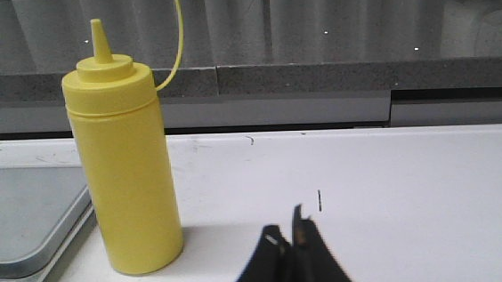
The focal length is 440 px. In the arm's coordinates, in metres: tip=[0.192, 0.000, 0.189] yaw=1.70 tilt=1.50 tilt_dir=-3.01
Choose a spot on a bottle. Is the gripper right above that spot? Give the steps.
Bottle: pixel (111, 98)
Where the gripper would land: below the picture
Gap right in the picture ~ -0.121 m
Gap up in the picture ~ 0.188 m
Picture right, in the arm's axes = (cos(yaw), sin(yaw)) = (cos(1.70), sin(1.70)) = (-0.129, 0.992)
Picture up, in the arm's axes = (-sin(yaw), cos(yaw)) = (-0.992, -0.129)
Move = gap right * picture right + gap up * picture up = -0.121 * (-0.129, 0.992) + 0.188 * (-0.992, -0.129) = (-0.171, -0.144) m
Target = tip + move = (0.192, 0.000) + (-0.171, -0.144) = (0.021, -0.144) m
Length of the move = sqrt((-0.171)**2 + (-0.144)**2) = 0.224 m
Lined up (within 0.02 m)? 0.224 >= 0.02, so no
